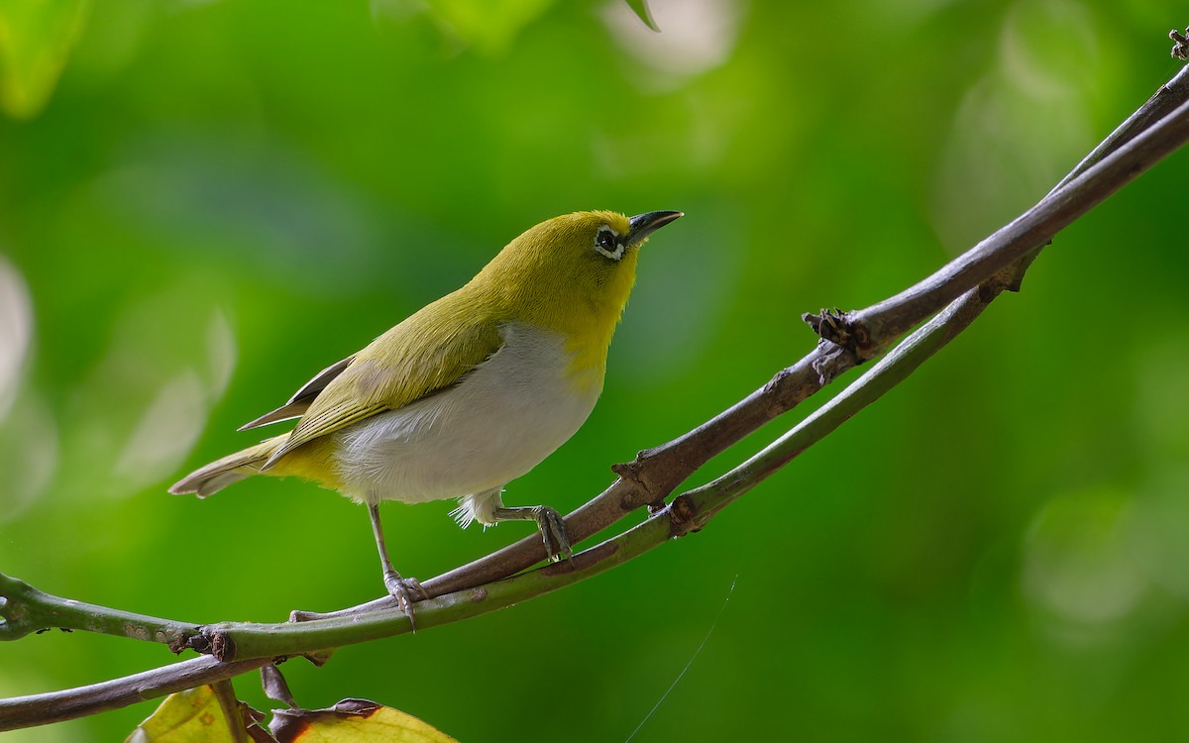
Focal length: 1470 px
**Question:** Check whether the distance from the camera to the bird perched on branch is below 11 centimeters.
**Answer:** no

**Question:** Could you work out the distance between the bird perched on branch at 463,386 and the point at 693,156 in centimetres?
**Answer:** 9.4

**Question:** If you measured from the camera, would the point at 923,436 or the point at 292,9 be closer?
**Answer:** point at 923,436

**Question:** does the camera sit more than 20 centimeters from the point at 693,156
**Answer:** yes

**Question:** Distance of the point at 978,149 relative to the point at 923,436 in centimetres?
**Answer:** 6.0

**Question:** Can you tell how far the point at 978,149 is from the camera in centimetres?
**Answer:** 29.5

